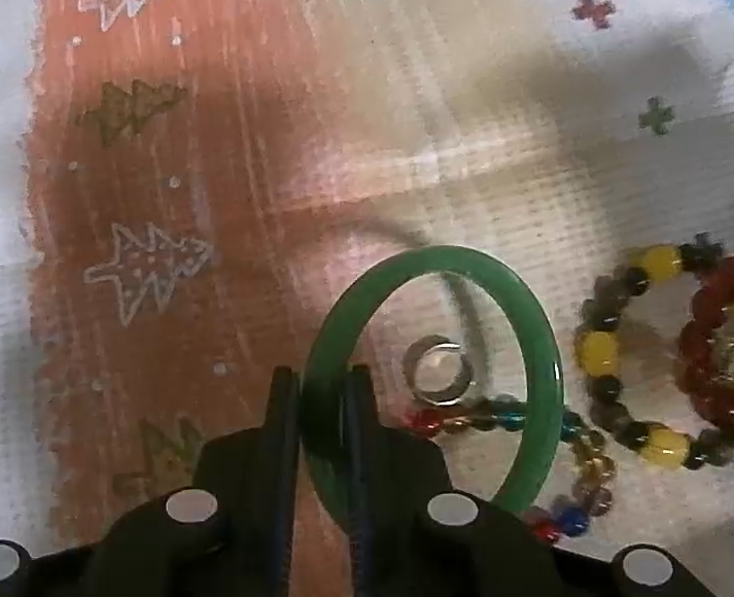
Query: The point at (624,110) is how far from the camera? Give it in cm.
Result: 22.1 centimetres
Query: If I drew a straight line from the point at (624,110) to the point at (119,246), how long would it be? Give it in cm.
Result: 19.0 centimetres
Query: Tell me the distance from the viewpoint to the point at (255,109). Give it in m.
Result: 0.217 metres
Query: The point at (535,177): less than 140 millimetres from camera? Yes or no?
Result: No
